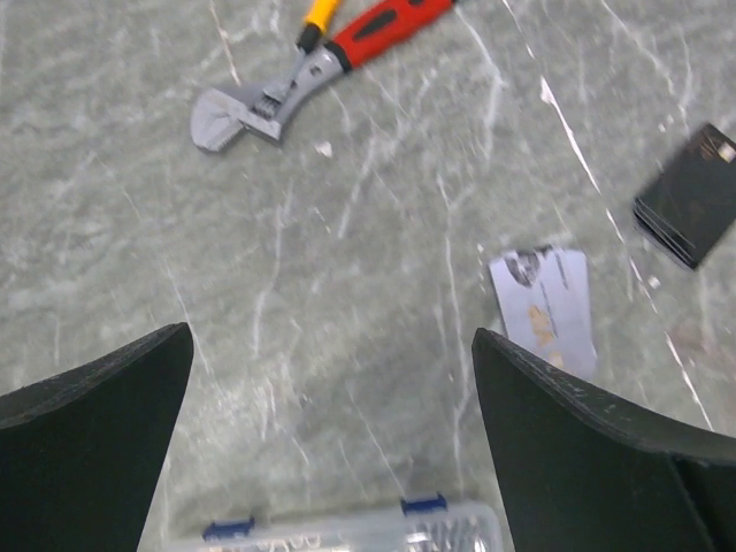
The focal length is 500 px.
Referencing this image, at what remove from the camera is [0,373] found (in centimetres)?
33.5

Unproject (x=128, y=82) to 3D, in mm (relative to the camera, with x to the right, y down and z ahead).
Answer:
(-187, -151, 379)

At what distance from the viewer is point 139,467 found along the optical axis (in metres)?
0.113

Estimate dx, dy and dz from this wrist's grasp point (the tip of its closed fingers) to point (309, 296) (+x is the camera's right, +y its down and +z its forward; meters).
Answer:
(-0.030, -0.004, 0.205)

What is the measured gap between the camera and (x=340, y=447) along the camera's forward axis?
0.335m

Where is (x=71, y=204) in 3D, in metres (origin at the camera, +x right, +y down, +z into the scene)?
(-0.220, -0.053, 0.360)

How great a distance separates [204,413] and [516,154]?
0.969 ft

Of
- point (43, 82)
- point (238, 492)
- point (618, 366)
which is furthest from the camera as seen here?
point (43, 82)

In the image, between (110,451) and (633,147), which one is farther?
(633,147)

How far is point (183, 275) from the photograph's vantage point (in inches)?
13.91

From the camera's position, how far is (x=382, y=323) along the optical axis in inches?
13.86

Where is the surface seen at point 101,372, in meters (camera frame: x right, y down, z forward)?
(-0.055, 0.020, 0.100)

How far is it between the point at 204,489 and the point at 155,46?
0.335 meters

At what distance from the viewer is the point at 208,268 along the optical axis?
1.164 ft

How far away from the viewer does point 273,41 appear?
390mm

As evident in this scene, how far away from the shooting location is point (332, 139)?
37.7cm

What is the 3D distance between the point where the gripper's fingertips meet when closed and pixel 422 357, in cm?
20.9

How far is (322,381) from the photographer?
0.343 m

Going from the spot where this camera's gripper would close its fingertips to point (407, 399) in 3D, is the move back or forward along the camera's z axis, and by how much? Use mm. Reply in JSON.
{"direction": "forward", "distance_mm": 194}

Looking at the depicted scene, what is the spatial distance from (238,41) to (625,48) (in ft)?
1.008

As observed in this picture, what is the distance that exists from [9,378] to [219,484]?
0.543 ft

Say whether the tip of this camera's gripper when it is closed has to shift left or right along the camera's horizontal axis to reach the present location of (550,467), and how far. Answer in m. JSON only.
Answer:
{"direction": "right", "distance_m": 0.046}

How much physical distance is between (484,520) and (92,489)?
25.5 cm

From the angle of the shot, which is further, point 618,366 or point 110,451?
point 618,366

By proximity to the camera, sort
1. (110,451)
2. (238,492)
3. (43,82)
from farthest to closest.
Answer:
1. (43,82)
2. (238,492)
3. (110,451)

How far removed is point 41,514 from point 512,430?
3.71 inches

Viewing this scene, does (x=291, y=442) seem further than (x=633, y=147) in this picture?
No
